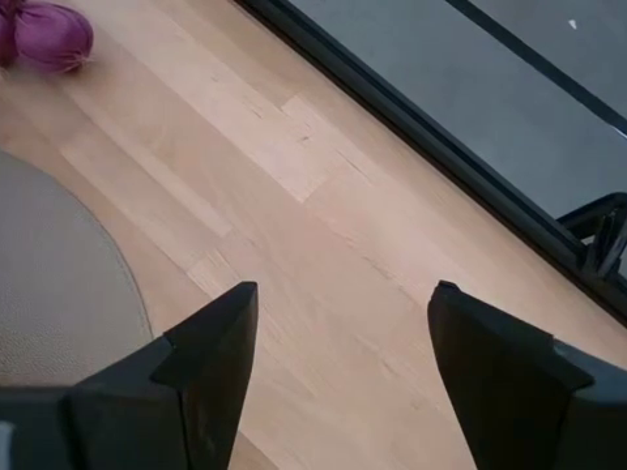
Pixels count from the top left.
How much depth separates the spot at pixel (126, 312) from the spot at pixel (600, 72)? 127.4 centimetres
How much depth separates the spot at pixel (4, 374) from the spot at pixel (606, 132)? 124.2 centimetres
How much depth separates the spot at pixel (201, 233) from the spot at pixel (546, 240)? 4.6 centimetres
